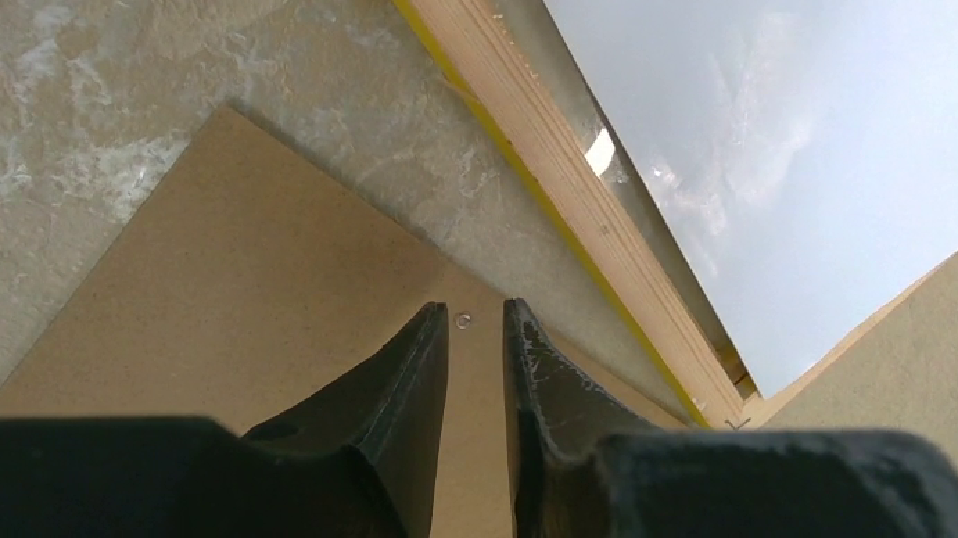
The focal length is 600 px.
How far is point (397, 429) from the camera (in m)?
0.073
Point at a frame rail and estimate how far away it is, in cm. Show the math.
Position in the image: (521, 108)
Edges: (507, 156), (564, 116)
Size in the image = sqrt((564 - 507)**2 + (156 - 116)**2) = 70 px
Physical size ~ 1.8 cm
Depth = focal length * physical size / size in the image = 600 * 1.8 / 70 = 15.4 cm
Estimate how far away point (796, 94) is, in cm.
19.8
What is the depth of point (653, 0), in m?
0.175
